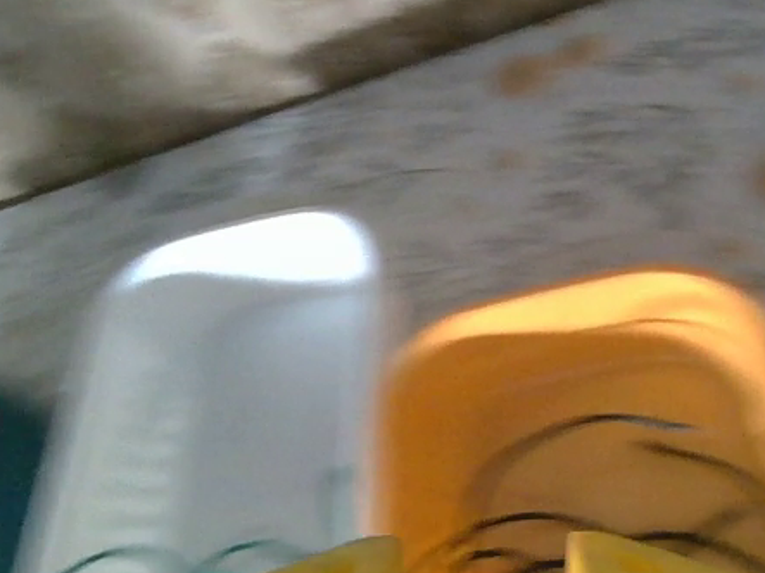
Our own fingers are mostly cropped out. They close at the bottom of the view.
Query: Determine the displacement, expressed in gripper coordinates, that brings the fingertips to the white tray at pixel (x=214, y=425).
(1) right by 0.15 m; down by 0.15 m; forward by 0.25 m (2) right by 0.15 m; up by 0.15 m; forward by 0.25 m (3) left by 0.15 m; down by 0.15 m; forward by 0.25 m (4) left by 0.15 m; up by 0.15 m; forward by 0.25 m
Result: (3)
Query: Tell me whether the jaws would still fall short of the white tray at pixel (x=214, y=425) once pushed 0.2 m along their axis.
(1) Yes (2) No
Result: (1)
